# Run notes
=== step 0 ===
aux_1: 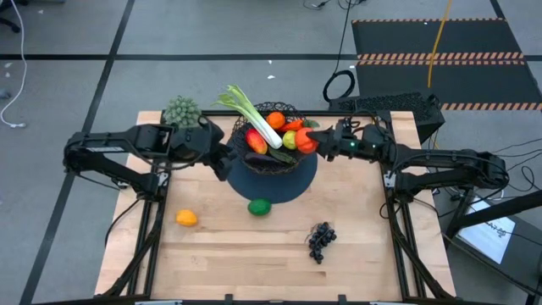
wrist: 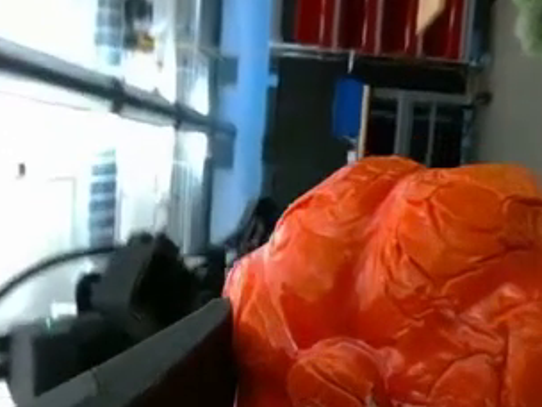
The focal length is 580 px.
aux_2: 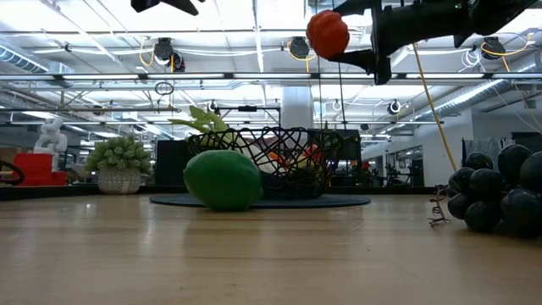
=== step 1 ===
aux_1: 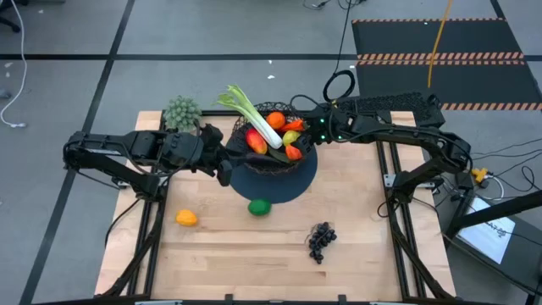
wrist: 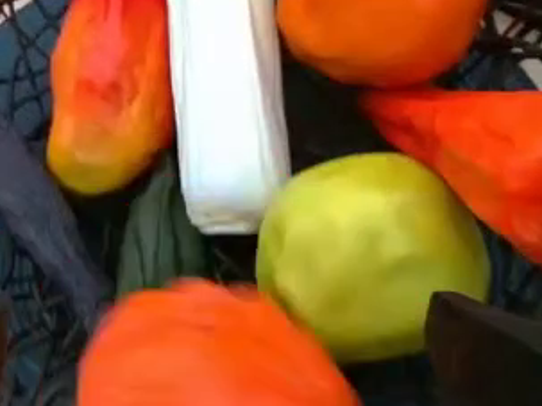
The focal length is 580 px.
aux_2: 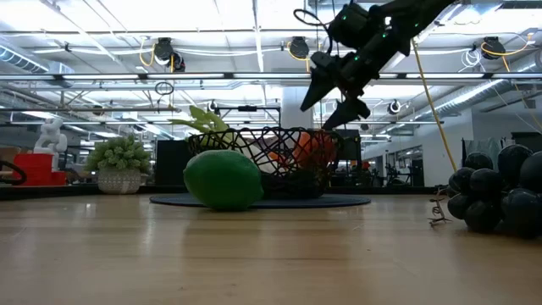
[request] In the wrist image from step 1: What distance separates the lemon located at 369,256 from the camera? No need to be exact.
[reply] 18cm
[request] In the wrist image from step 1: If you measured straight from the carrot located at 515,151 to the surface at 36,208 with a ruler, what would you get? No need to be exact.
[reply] 18cm
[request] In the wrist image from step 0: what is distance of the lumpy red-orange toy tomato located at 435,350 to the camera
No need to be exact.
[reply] 8cm
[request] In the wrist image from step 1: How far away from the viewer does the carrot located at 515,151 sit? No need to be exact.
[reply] 16cm
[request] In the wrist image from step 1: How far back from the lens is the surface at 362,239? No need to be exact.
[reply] 18cm
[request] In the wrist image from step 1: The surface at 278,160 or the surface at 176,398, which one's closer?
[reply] the surface at 176,398
